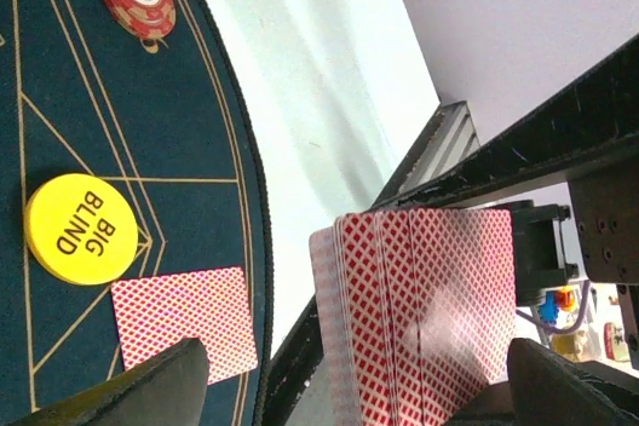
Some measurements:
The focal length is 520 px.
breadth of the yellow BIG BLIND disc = 2.0 inches
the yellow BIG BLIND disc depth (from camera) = 9.0 inches
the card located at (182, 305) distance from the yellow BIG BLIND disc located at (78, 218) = 2.8 inches
